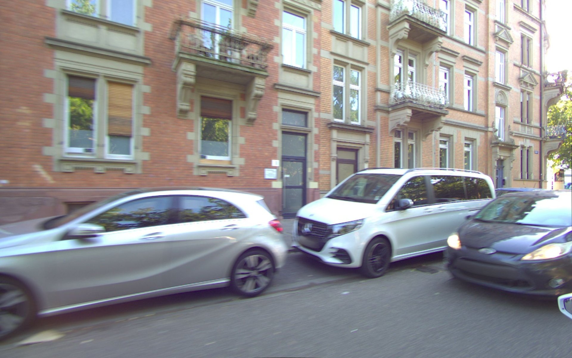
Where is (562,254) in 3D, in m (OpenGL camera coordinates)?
(3.49, -0.89, -3.72)

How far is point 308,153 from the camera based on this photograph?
1138cm

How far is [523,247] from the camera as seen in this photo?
3933 mm

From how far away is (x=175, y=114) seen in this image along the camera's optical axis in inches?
349

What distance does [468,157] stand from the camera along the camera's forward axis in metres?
17.3

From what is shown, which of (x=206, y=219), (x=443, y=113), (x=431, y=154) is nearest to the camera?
(x=206, y=219)

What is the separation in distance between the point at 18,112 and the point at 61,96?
37.5 inches

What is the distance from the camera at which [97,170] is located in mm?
7883

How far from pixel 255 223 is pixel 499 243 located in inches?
135

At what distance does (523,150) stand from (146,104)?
23905 mm

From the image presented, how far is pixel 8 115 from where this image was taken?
7.00m

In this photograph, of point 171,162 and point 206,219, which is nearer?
point 206,219

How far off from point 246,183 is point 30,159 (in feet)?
18.6

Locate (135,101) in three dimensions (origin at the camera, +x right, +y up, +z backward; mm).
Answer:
(-4381, 2189, -8392)

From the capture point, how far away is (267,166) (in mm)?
10412

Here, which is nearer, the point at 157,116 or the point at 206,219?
the point at 206,219

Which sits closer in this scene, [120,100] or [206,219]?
[206,219]

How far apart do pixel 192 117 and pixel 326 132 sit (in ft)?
17.0

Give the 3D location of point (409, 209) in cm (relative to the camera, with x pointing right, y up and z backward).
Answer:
(227, -51, -550)

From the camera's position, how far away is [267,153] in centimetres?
1040

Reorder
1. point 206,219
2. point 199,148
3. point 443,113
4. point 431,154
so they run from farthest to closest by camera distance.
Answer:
point 431,154
point 443,113
point 199,148
point 206,219

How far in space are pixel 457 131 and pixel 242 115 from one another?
12695mm

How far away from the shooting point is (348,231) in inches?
190
